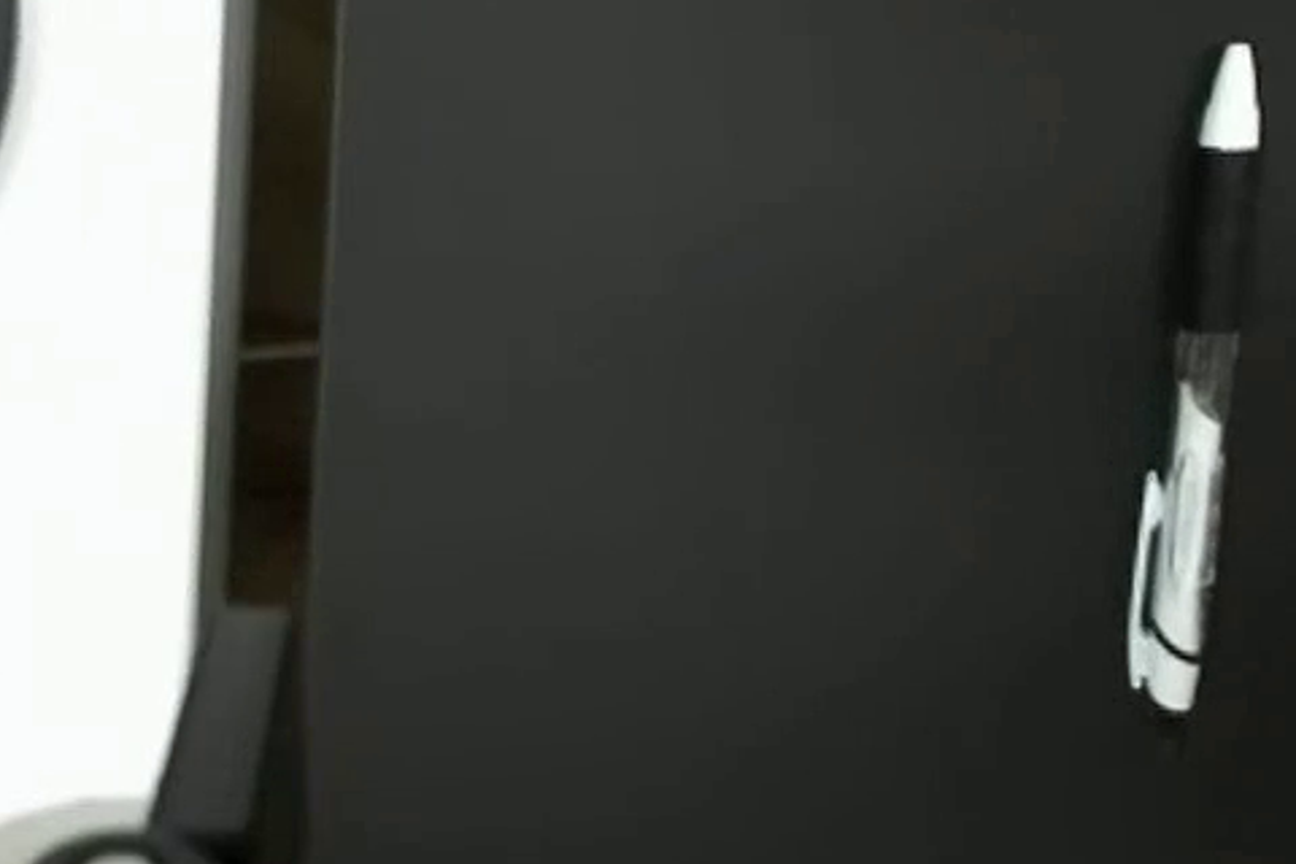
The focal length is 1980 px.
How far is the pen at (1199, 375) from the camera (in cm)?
38.8
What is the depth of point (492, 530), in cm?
43.1
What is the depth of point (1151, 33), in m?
0.37
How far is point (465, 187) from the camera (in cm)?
41.4
